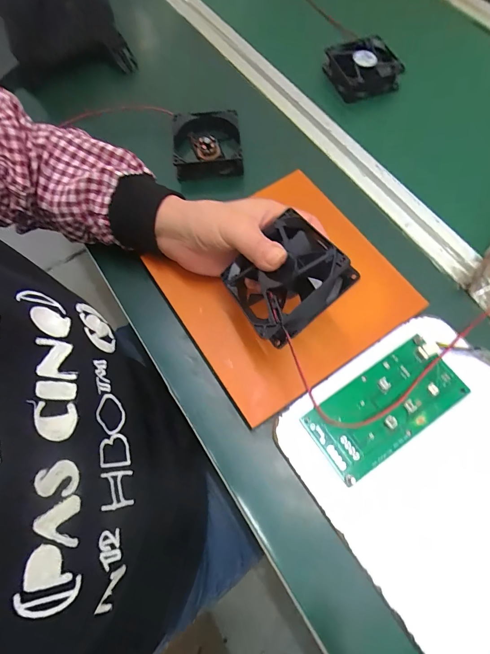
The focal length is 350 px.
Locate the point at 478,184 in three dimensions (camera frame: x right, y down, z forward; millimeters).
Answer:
(569, -348, 853)

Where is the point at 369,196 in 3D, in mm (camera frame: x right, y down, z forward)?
(146, -153, 410)

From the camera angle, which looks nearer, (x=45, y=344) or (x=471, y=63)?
(x=45, y=344)

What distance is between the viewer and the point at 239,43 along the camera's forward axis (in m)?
0.511

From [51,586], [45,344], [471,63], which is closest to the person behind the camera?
[51,586]

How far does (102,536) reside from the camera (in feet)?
0.658

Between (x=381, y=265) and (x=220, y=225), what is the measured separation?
6.80 inches

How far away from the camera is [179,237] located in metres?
0.295

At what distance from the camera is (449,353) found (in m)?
0.307

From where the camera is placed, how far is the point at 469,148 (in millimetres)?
768

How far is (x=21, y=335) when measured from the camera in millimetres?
211

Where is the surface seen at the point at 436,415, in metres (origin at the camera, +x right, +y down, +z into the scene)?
(0.161, 0.074, 0.293)

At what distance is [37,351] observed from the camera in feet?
0.706

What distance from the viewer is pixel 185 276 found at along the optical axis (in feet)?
1.111

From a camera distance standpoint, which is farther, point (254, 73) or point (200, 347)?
point (254, 73)

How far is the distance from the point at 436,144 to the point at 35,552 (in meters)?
0.945

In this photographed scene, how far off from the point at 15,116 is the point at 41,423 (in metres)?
0.286

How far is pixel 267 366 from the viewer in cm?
30.7

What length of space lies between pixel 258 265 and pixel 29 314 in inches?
6.15

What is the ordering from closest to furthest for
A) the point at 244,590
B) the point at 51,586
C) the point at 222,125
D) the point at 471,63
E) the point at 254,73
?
1. the point at 51,586
2. the point at 222,125
3. the point at 254,73
4. the point at 471,63
5. the point at 244,590

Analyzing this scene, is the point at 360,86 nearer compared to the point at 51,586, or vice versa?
the point at 51,586

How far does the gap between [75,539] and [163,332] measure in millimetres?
188

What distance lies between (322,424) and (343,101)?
44.1cm
